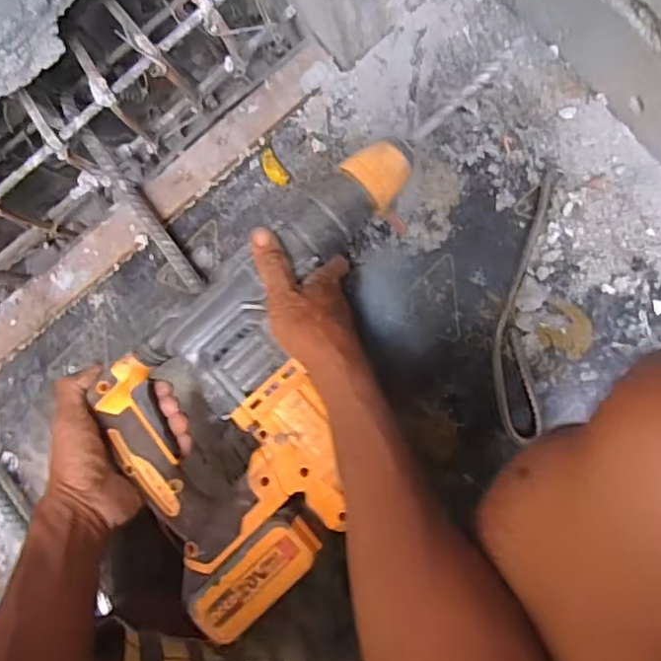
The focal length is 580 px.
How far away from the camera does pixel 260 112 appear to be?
63.9 centimetres

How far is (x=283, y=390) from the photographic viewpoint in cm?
47.8

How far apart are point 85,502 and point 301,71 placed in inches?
18.96

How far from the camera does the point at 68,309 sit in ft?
2.211

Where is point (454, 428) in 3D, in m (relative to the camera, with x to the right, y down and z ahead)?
(0.129, 0.101, 0.627)

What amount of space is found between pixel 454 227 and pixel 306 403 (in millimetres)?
264

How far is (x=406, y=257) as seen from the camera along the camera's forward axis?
2.039 feet

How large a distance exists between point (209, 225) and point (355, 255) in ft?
0.552

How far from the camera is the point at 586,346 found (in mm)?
606

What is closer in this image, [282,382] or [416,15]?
[282,382]

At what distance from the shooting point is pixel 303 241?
1.611 ft

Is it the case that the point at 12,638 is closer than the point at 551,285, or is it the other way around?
the point at 12,638

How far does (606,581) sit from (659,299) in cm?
39.1

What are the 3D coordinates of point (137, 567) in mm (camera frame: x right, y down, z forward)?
(-198, 241, 610)

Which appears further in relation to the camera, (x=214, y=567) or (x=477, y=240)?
(x=477, y=240)

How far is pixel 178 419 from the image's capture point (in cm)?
50.5

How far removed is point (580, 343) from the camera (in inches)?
23.87

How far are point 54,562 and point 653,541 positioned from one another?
0.361 metres

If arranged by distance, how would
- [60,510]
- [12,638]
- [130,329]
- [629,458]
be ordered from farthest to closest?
[130,329], [60,510], [12,638], [629,458]

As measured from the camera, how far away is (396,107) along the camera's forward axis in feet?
2.034

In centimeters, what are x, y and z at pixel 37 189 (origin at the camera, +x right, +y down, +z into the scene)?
(-49.1, -23.6, 94.5)

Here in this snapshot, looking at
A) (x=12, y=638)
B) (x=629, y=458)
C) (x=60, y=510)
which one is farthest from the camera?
(x=60, y=510)

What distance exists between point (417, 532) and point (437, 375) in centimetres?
28.7
